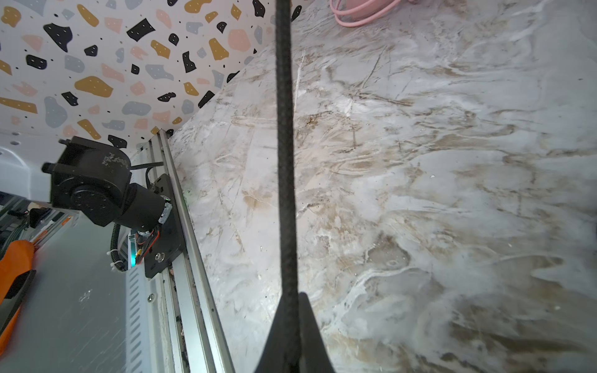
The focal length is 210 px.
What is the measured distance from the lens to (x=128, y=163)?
0.313 m

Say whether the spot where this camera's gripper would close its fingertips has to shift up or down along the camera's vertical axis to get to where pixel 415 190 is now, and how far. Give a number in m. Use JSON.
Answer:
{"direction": "up", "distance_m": 0.045}

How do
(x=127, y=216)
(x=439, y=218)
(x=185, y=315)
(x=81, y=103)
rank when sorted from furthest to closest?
1. (x=81, y=103)
2. (x=127, y=216)
3. (x=185, y=315)
4. (x=439, y=218)

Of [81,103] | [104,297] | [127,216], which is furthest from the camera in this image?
[81,103]

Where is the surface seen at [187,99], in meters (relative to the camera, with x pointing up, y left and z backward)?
(0.221, 0.296, -0.582)

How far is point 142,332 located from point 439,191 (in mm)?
384

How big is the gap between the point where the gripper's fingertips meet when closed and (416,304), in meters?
0.130

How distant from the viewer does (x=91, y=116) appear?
499 mm

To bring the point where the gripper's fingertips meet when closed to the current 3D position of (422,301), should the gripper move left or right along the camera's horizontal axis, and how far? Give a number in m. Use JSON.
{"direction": "right", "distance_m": 0.104}

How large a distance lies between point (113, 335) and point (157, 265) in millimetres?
98

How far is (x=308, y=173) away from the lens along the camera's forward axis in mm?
282

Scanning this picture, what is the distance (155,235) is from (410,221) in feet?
1.205

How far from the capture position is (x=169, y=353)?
24.1cm

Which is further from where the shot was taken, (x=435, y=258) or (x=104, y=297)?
(x=104, y=297)

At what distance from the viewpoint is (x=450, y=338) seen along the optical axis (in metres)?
0.151

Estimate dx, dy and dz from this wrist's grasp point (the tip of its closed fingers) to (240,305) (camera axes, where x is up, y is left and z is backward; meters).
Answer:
(-0.075, 0.058, -0.139)

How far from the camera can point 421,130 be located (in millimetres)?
241

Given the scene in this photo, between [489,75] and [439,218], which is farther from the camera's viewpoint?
[489,75]

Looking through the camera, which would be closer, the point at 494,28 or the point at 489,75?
the point at 489,75

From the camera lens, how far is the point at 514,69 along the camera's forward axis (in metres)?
0.227

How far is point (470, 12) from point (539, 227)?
29.8cm

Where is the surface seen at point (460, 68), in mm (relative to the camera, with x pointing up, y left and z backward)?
(133, -205, -257)

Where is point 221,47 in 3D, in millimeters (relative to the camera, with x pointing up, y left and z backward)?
(345, 193, -564)

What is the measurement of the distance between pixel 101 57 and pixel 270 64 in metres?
0.367

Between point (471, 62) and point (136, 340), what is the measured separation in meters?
0.531

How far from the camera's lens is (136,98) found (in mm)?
525

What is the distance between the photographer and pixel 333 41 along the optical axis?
416mm
